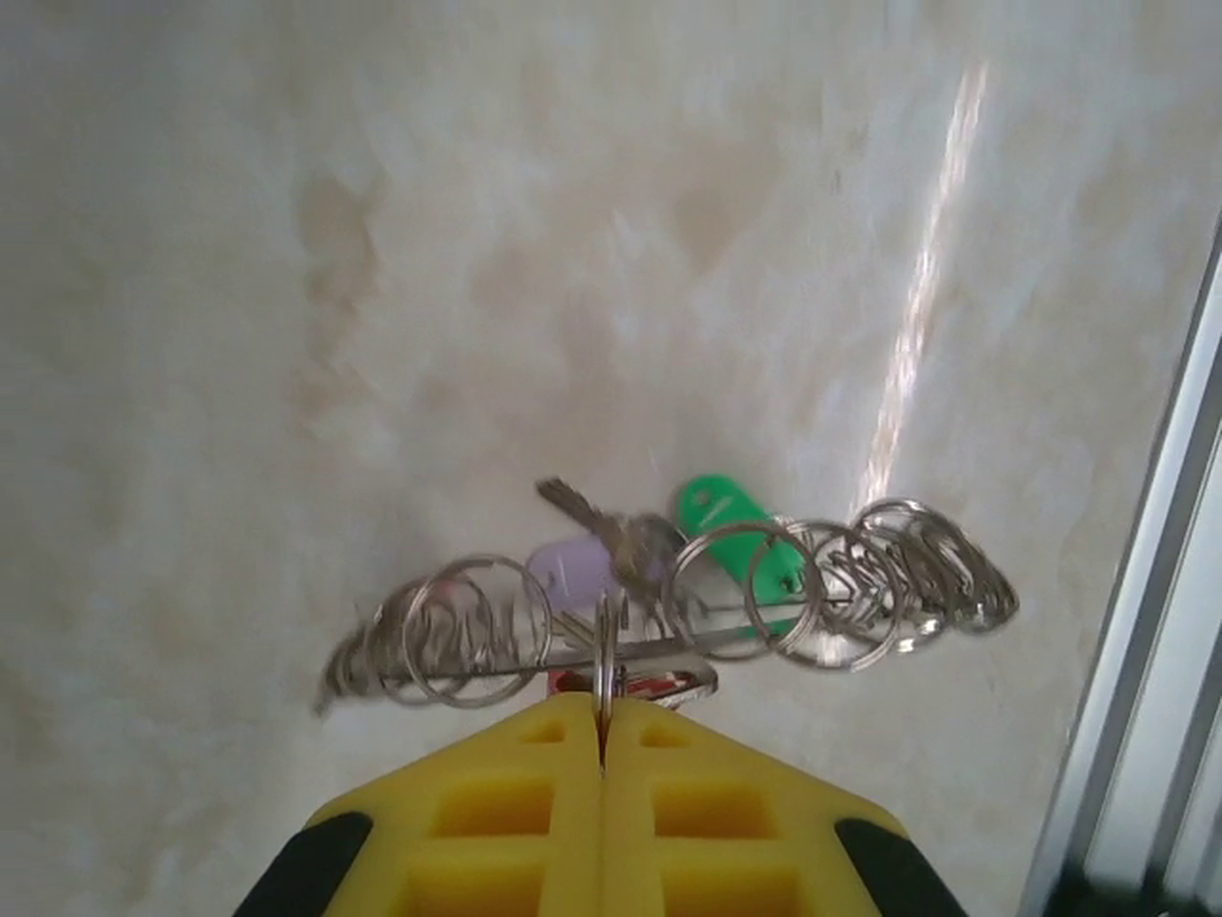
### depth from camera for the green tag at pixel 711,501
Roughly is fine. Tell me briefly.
The green tag at pixel 711,501 has a depth from the camera of 0.25 m.

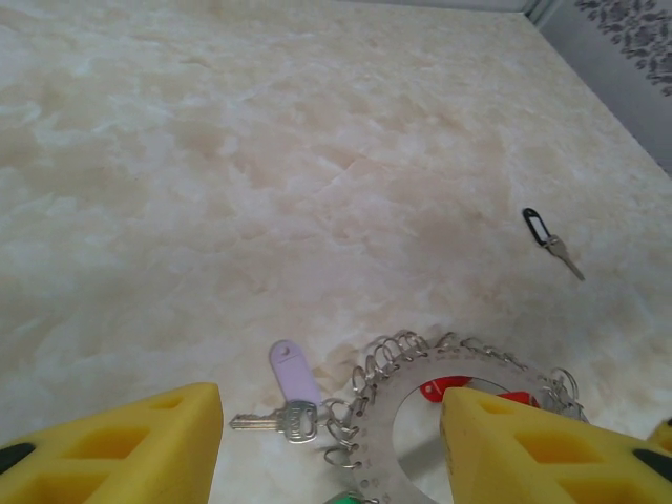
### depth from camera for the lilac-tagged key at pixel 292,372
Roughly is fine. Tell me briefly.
The lilac-tagged key at pixel 292,372 has a depth from the camera of 0.27 m.

